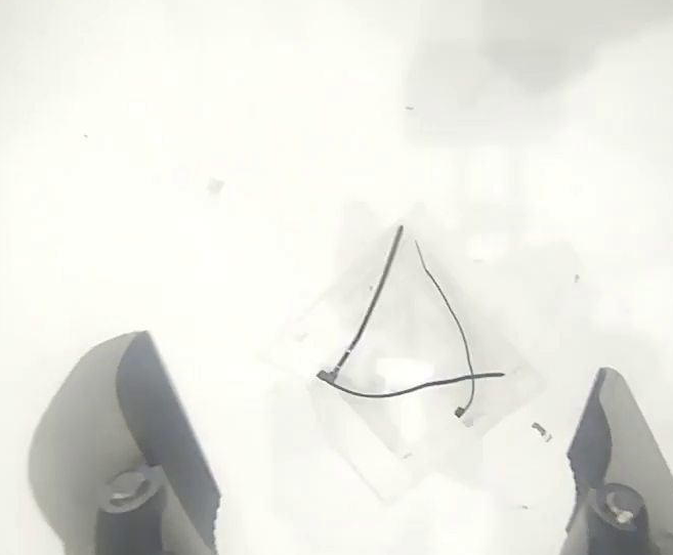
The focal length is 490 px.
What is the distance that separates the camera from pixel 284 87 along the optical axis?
0.847 ft

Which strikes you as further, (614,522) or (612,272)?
(612,272)

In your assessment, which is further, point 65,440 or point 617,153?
point 617,153

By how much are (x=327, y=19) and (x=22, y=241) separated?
0.213 meters

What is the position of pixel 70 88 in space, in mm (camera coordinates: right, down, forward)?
(-141, -99, 290)

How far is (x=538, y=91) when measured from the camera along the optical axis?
0.739 feet

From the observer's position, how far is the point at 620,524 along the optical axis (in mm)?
74

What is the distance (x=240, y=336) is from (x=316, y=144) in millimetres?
107

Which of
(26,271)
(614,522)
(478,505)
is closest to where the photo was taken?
(614,522)

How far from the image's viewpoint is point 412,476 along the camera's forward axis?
250 mm

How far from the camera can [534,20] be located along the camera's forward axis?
0.225m

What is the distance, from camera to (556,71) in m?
0.223

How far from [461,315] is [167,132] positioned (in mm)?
179

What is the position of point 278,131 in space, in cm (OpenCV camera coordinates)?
(-2.8, -7.1, 26.0)

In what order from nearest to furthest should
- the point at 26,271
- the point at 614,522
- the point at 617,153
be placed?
the point at 614,522 → the point at 617,153 → the point at 26,271

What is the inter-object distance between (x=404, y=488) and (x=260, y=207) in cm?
16.7

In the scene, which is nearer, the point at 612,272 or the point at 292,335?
the point at 612,272

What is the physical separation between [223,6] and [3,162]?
156mm

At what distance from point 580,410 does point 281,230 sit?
0.576 feet

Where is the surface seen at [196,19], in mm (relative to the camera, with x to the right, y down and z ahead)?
(-68, -125, 268)

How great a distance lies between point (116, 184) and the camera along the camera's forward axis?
0.287 meters

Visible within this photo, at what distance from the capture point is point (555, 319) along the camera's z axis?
0.226 m

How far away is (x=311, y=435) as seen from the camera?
26.6cm
